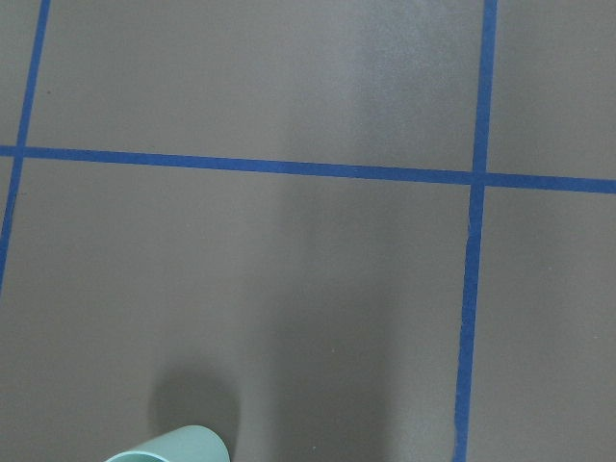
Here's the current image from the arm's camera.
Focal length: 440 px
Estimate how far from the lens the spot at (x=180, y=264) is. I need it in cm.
It's roughly 37.1 centimetres from the lens.
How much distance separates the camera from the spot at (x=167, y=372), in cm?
Estimated at 36.4 centimetres.
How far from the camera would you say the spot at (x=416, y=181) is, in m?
It's roughly 0.346 metres from the lens.
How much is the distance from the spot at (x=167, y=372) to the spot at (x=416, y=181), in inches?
Roughly 9.9 inches.
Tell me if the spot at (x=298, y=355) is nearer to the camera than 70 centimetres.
yep
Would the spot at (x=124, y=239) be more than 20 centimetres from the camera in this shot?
yep
